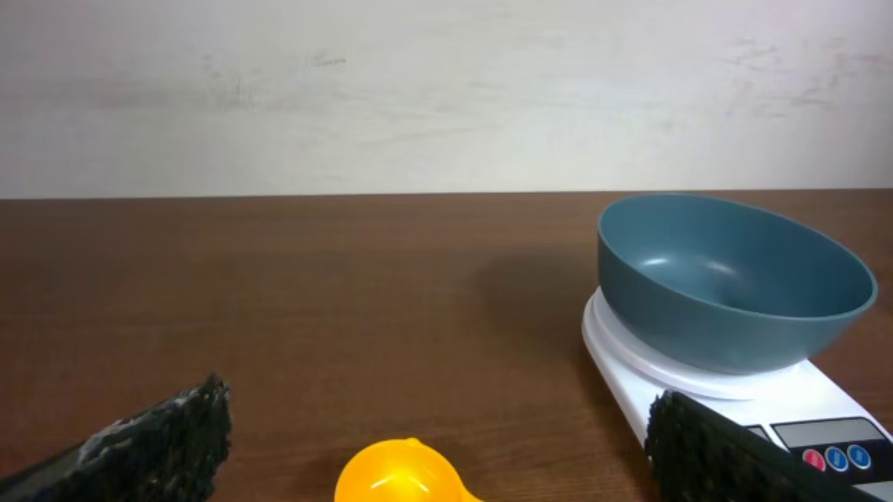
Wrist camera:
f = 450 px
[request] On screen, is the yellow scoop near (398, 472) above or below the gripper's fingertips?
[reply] Below
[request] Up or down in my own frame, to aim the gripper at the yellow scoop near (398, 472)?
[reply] Down
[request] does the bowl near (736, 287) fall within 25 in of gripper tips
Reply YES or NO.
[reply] YES
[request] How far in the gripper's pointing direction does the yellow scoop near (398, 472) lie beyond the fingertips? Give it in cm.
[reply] 9.5 cm
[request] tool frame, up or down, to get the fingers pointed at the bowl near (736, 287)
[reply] Down
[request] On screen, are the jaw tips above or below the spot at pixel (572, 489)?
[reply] Above
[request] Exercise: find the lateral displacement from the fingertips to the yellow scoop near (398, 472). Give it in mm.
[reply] Left 26 mm
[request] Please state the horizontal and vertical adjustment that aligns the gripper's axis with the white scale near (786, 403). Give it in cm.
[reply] Right 22.1 cm, down 14.6 cm
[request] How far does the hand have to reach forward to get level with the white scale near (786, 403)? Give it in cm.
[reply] 14.9 cm
